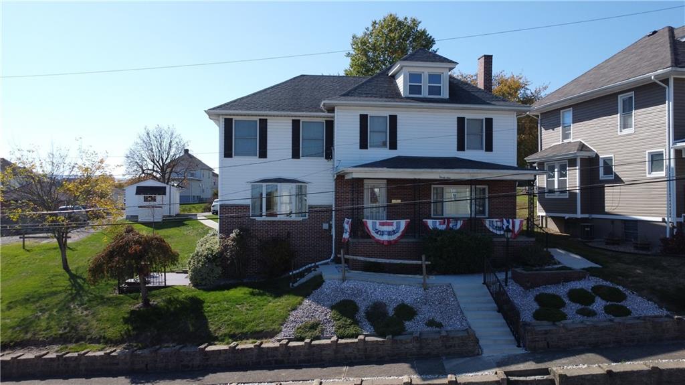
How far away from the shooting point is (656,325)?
12.1 m

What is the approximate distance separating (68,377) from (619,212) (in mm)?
22677

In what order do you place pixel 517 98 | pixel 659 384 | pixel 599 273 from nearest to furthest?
pixel 659 384, pixel 599 273, pixel 517 98

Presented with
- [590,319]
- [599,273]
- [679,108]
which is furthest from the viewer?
[679,108]

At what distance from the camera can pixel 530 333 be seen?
11891 mm

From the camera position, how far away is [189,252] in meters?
23.2

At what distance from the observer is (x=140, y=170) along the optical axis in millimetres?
56031

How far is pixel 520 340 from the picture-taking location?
12102mm

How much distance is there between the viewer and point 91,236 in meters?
27.8

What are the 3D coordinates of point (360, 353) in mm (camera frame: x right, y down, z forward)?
(480, 4349, 12055)

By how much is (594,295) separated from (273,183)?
1272 cm

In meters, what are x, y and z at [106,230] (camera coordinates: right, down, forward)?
(-10.64, 1.72, 20.08)

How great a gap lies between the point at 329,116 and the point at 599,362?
13560 millimetres

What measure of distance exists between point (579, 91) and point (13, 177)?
1064 inches

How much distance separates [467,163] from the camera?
750 inches

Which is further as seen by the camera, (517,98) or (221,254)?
(517,98)

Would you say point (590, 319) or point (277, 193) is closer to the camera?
point (590, 319)

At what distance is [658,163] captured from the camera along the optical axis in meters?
19.1

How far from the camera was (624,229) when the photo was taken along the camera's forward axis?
2094cm

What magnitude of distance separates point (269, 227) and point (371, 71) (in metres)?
22.0

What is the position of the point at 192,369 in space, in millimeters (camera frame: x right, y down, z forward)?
(-4116, 4862, 12250)

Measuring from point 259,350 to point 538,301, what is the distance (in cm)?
846

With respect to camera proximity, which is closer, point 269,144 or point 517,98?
point 269,144
